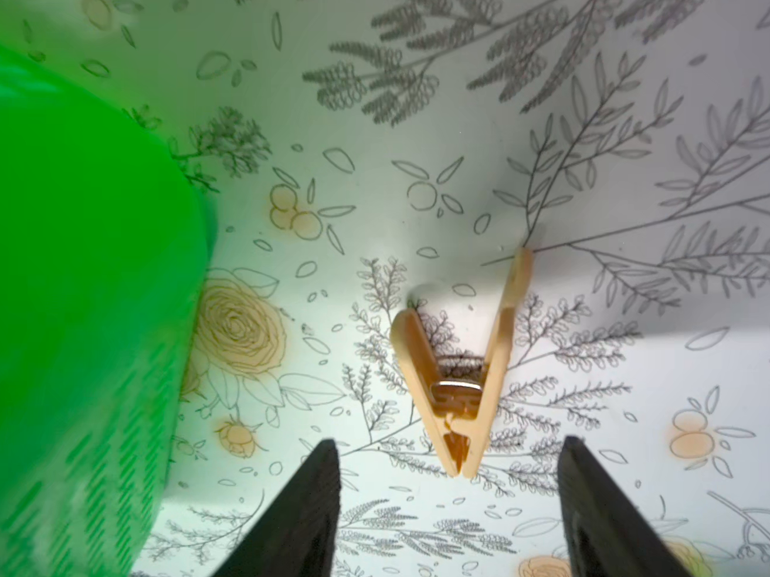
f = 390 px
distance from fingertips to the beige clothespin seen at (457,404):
2.7 cm
